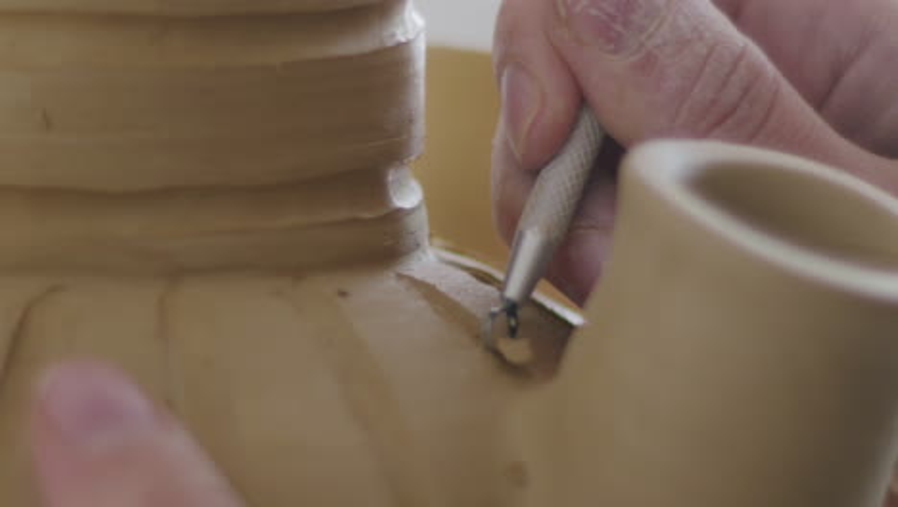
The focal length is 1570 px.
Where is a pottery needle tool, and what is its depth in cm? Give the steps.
Position in the image: (545, 221)
Edges: (490, 348), (593, 114)
Apparent span = sqrt((593 - 490)**2 + (348 - 114)**2) = 256 px
Actual span ~ 4.6 cm
Depth = focal length * actual span / apparent span = 1570 * 4.6 / 256 = 28.2 cm
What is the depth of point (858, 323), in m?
0.208
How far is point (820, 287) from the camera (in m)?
0.207
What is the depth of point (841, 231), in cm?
22.6
